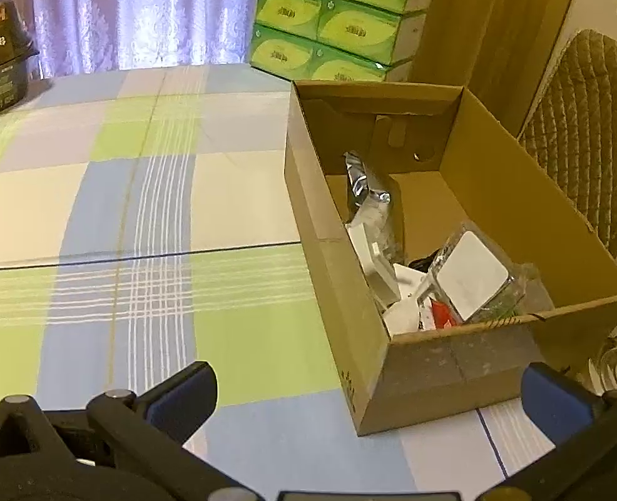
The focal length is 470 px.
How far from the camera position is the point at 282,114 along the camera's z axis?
68.0cm

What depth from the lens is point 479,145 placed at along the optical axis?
508 mm

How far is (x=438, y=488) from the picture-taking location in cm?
31.3

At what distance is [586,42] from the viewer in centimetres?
74.3

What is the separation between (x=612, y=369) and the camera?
569 mm

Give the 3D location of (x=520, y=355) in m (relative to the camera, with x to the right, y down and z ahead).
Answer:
(0.150, 0.076, 0.304)

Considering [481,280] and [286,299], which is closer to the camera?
[481,280]

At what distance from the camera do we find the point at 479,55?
0.884m

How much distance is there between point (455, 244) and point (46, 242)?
1.374 feet

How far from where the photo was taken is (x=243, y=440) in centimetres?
33.6

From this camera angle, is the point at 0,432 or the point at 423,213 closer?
the point at 0,432

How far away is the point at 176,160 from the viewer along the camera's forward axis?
576 mm

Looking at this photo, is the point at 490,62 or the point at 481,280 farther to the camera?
the point at 490,62

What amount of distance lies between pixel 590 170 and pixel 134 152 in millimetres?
787

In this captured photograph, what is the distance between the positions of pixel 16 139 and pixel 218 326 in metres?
0.460

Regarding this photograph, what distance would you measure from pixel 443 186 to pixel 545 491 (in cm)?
56.1

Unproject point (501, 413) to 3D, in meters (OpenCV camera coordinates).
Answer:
(0.163, 0.142, 0.361)

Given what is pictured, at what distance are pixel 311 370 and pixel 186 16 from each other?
4.859 ft

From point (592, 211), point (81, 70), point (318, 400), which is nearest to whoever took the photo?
point (318, 400)

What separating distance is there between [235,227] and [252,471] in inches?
10.40

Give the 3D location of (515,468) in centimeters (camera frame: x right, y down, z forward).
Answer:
(16.4, 17.9, 32.4)

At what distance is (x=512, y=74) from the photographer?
3.069ft

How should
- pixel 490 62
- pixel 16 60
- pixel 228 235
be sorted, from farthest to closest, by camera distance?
pixel 490 62, pixel 16 60, pixel 228 235
